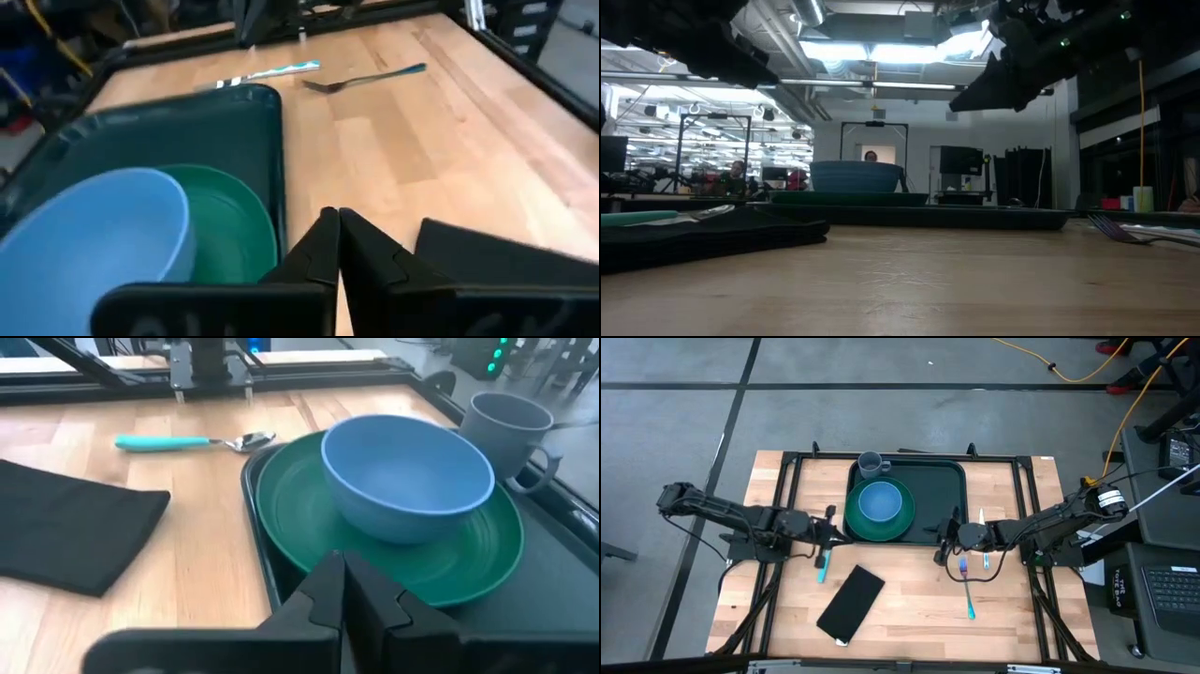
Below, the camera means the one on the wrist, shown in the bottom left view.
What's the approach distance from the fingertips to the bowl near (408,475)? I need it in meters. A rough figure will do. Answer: Around 0.24 m to go.
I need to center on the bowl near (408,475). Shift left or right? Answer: From what I can see, right.
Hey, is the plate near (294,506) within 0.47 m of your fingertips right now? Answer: Yes
